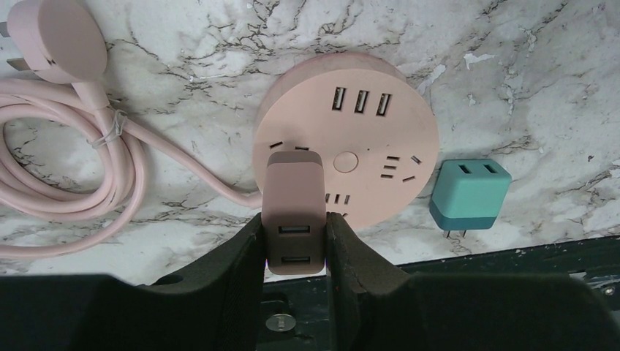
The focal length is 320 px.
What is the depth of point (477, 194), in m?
0.21
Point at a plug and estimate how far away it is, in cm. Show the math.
Pixel: (472, 184)
Edge pixels: (470, 159), (470, 229)
Span in pixels = 229 − 159 = 70 px
True span ≈ 4.9 cm
Depth = focal length × true span ÷ span in pixels = 320 × 4.9 ÷ 70 = 22.4 cm
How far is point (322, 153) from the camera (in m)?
0.18
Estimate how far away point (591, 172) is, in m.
0.24
